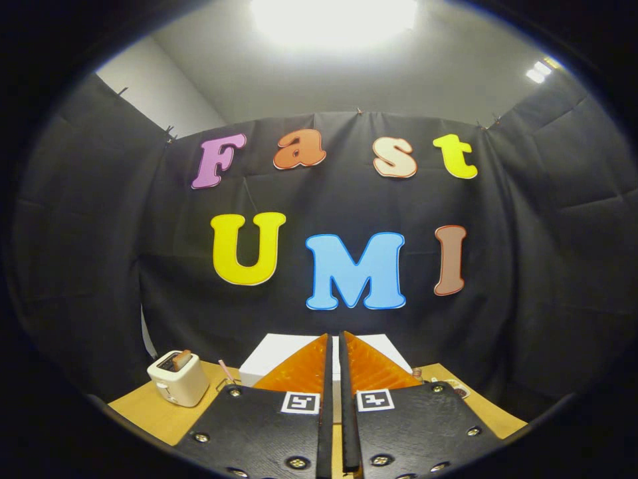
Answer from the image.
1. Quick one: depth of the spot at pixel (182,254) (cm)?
Approximately 77.6 cm.
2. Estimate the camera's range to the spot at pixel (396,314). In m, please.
Approximately 0.682 m.
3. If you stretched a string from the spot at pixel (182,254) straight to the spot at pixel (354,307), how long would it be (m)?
Approximately 0.718 m.
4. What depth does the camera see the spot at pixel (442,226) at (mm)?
Approximately 712 mm.
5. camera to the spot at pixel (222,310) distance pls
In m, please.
Approximately 0.747 m.
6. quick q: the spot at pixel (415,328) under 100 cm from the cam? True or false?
True.
